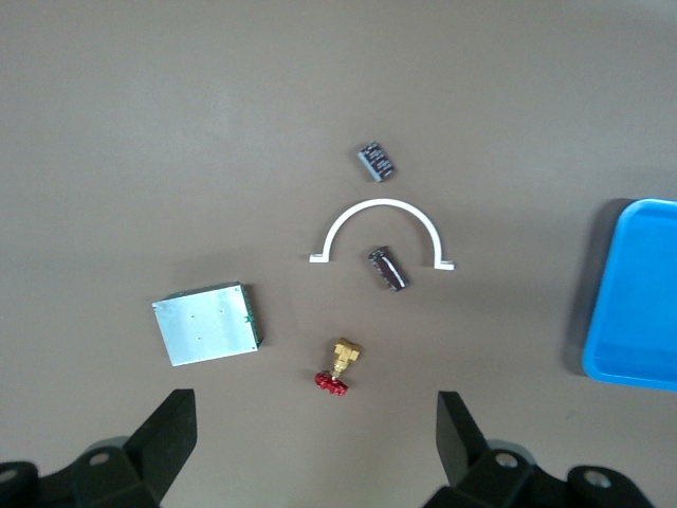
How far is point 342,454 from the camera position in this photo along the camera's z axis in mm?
651

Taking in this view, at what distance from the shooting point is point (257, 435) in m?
0.648

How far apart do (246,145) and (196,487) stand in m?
0.554

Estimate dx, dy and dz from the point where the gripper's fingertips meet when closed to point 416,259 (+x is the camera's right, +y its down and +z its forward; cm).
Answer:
(11.6, -6.0, 42.1)

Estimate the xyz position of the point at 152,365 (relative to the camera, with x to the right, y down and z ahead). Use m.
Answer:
(-0.292, 0.165, 0.629)

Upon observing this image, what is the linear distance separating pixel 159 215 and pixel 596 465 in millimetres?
770

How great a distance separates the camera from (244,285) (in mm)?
600

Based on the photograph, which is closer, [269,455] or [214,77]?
[214,77]

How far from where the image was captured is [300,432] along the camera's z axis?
25.40 inches

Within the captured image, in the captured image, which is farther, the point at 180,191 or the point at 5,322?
the point at 5,322

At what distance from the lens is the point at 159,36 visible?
21.06 inches

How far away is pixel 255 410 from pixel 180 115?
17.61 inches

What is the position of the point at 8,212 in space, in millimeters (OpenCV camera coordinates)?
(-481, -67, 587)

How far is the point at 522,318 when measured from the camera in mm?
598

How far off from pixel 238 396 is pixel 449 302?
13.89 inches

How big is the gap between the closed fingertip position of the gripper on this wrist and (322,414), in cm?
50.8

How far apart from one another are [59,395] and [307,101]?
1.945 ft

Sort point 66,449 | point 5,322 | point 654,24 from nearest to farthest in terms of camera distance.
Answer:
point 654,24 → point 5,322 → point 66,449

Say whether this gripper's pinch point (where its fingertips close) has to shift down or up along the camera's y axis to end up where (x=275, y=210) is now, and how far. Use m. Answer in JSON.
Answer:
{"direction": "up", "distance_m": 0.130}

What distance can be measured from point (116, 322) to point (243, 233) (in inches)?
9.56

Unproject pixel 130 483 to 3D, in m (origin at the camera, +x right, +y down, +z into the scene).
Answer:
(-0.047, 0.050, 0.091)

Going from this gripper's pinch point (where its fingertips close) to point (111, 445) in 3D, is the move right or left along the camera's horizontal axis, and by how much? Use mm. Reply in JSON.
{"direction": "left", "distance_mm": 52}

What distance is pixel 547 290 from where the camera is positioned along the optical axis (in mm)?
589

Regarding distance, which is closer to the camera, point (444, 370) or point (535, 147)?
point (535, 147)

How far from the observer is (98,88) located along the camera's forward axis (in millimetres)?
550

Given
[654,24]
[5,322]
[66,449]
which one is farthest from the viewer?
[66,449]

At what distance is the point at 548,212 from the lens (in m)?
0.567
